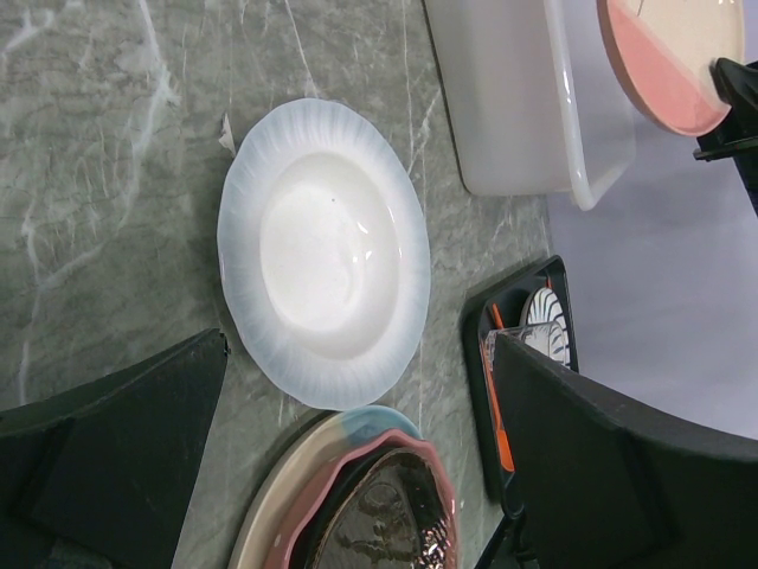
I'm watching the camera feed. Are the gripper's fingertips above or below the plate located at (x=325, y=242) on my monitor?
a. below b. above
a
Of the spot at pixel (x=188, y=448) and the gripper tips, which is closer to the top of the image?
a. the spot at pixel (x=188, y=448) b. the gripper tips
b
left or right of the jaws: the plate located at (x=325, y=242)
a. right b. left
b
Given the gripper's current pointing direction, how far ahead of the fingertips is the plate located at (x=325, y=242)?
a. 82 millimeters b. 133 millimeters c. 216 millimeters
b
